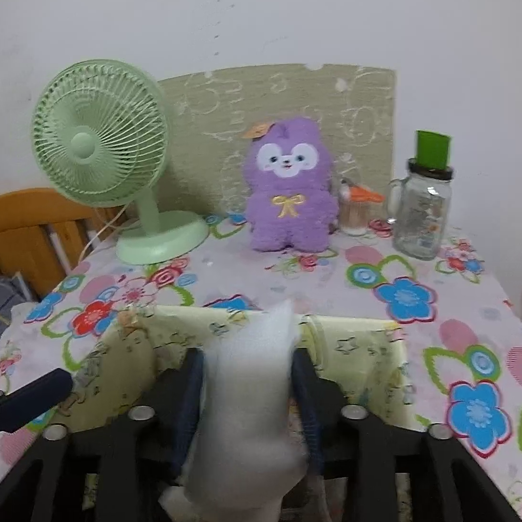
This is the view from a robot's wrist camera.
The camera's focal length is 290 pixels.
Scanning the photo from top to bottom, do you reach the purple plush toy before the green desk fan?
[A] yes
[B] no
[B] no

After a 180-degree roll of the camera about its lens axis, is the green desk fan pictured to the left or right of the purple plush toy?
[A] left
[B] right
[B] right

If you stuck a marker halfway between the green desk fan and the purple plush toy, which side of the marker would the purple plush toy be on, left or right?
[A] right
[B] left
[A] right

